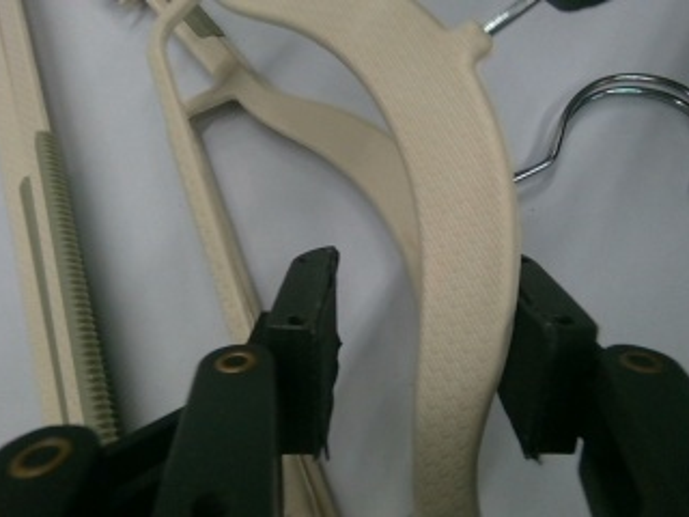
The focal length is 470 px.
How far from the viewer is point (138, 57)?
0.597 feet

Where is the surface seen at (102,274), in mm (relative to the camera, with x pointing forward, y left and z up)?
(150, 76, -5)

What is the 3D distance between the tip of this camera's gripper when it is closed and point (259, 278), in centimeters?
4.8

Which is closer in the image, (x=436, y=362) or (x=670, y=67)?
(x=436, y=362)

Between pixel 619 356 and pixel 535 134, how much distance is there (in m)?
0.094

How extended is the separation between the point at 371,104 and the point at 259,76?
43mm

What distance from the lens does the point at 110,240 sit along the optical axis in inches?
6.05

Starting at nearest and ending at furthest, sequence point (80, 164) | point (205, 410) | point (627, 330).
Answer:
1. point (205, 410)
2. point (627, 330)
3. point (80, 164)

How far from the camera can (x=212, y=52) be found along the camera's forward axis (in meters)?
0.171

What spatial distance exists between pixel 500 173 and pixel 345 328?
0.067m

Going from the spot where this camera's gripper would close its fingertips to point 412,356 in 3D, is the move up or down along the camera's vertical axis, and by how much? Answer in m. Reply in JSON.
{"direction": "down", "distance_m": 0.019}

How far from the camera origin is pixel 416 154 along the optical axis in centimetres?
8.7

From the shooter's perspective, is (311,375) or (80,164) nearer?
(311,375)

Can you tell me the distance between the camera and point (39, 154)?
0.168 meters

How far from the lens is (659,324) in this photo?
0.119 meters

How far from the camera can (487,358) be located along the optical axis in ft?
0.242

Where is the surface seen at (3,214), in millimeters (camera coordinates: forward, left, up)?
(164, 118, 15)

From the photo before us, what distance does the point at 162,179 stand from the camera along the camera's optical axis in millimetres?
159

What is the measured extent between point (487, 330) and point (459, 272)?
0.010 m

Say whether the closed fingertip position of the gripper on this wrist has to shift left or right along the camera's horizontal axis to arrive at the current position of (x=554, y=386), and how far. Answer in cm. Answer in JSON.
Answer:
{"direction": "right", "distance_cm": 1.9}

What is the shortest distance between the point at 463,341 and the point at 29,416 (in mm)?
130

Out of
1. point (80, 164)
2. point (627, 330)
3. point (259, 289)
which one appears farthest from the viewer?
point (80, 164)

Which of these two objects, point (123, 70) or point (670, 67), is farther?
point (123, 70)

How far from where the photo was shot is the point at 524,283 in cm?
8.3

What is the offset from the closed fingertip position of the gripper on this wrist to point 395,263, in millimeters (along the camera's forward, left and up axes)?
(23, -1, 6)

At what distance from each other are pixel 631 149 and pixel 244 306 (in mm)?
125

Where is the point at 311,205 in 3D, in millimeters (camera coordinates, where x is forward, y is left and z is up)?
(147, 10, 16)
